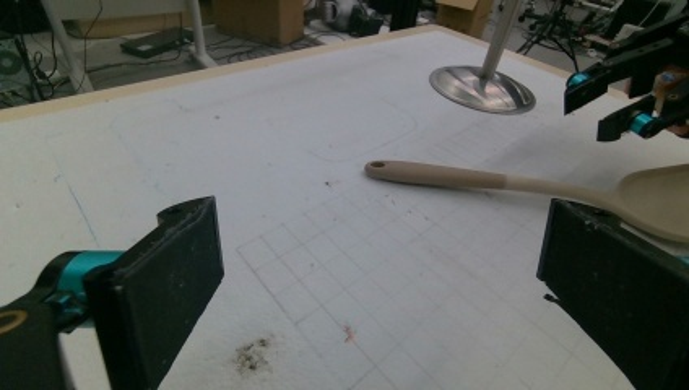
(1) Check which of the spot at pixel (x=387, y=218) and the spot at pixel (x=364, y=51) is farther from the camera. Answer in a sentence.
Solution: That would be the spot at pixel (x=364, y=51).
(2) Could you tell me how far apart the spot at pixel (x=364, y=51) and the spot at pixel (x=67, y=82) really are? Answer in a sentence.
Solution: It's about 165.1 centimetres.
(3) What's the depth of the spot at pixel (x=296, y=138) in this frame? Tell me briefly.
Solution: 36.2 centimetres or so.
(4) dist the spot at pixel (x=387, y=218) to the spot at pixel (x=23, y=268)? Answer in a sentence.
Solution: My estimate is 24.7 centimetres.
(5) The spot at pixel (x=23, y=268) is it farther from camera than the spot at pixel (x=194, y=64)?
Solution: no
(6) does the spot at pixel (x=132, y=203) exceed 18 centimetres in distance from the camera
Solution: yes
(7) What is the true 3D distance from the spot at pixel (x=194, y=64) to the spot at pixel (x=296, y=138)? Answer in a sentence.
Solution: The distance is about 187.2 centimetres.
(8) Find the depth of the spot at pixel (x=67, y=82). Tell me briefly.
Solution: Somewhere near 157.7 centimetres.
